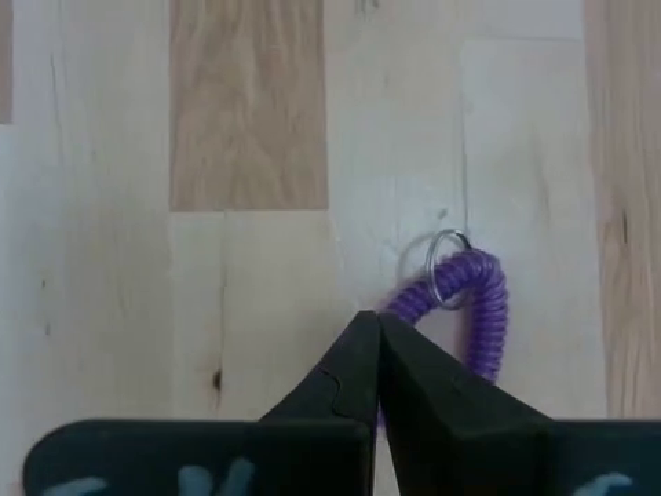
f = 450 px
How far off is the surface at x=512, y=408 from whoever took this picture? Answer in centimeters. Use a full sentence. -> In this image, the depth of the surface at x=512, y=408 is roughly 6.2 centimeters.
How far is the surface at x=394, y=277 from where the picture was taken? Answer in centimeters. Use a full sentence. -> The camera sees the surface at x=394, y=277 at a depth of 13.2 centimeters.
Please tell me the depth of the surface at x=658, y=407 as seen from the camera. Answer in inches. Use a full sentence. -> From where the picture was taken, the surface at x=658, y=407 is about 5.4 inches away.
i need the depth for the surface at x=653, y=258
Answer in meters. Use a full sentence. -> Relative to the camera, the surface at x=653, y=258 sits at a depth of 0.141 meters.
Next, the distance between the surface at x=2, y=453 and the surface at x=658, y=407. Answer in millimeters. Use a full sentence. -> In the real scene, the surface at x=2, y=453 and the surface at x=658, y=407 are separated by 192 millimeters, point to point.
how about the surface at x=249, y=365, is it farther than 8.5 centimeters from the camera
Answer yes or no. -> yes
